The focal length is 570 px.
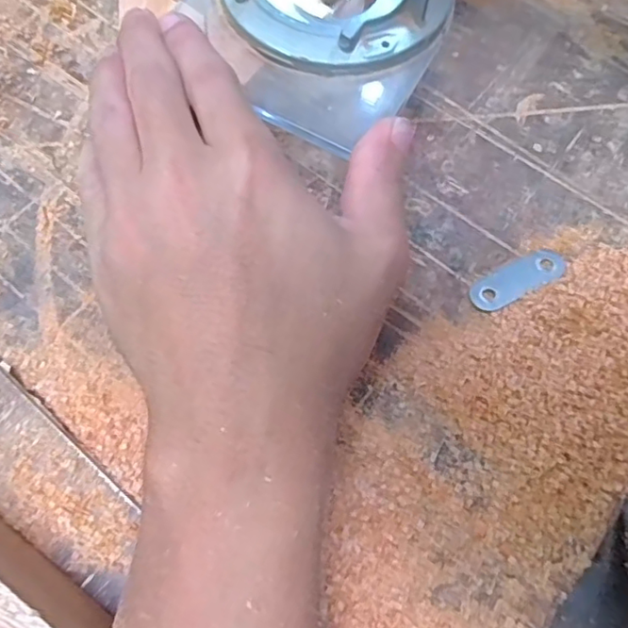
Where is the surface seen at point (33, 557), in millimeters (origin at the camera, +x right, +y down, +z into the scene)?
(-90, 78, 182)

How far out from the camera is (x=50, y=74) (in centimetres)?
27.6

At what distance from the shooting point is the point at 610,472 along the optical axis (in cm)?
21.3

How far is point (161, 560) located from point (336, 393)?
66mm

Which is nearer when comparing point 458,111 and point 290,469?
point 290,469

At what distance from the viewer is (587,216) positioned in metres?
0.26

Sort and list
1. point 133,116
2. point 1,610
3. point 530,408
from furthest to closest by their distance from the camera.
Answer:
point 530,408 > point 133,116 > point 1,610

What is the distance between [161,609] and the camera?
0.14 m

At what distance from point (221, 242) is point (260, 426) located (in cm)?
5.5

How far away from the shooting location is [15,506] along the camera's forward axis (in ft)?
0.64

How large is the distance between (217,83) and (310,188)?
7.5 cm

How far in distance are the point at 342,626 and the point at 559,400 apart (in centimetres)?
11.6

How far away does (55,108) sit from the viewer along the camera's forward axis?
26.9cm

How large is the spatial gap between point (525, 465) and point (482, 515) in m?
0.03

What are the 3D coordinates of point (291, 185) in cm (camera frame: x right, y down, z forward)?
(-0.7, -4.0, 17.8)

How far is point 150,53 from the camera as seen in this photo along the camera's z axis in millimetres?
199

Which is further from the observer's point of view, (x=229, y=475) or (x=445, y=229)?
(x=445, y=229)

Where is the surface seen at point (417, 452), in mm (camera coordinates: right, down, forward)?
(40, 53, 217)

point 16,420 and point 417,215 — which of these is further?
point 417,215

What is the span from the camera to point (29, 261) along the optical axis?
0.24 meters

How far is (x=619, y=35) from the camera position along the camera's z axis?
0.975 ft

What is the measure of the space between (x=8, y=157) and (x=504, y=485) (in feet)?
0.84

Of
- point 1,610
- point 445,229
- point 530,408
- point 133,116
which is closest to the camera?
point 1,610
